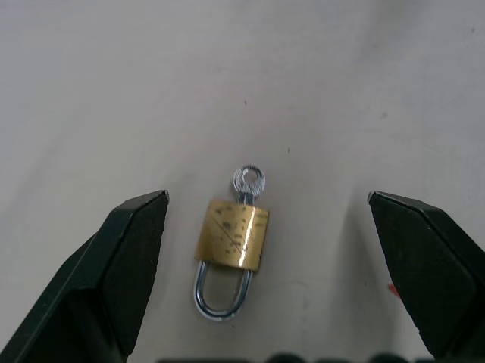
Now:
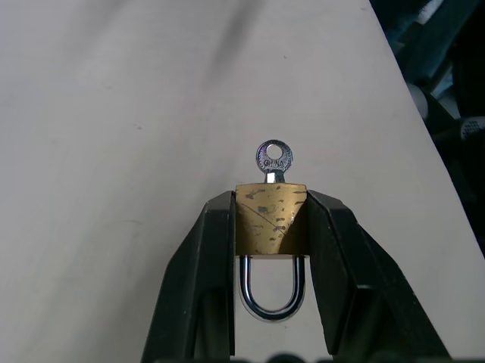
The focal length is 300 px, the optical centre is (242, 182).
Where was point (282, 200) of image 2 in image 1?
moved
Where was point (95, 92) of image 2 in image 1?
[231, 96]
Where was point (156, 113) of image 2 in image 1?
[311, 115]
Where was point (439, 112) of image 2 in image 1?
out of view
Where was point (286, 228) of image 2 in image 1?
moved
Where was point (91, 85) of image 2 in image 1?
[225, 87]
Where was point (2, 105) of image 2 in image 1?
[129, 124]
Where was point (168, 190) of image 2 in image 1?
[345, 224]
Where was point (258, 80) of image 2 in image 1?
[446, 54]
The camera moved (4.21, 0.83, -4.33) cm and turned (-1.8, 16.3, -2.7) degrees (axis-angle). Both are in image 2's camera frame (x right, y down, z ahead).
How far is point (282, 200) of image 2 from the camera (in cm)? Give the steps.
In image 1: it moved, so can't triangulate
Depth by eye ~ 9.5 cm
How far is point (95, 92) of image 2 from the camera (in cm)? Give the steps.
In image 1: (231, 96)
Lens distortion: small
With the camera's turn undone = (231, 96) rotated by (1.8, -16.3, 2.7) degrees = (146, 78)
Parallax in x = 146 - 95 = 51 px
Pixels from centre = 146 - 242 = -96 px
Depth = (focal length * move right - pixels from centre * move ahead) / parallax = (300 * 4.21 - (-96) * (-4.33)) / 51 = (1263 - 415.68) / 51 = 847.32 / 51 = 16.6 cm
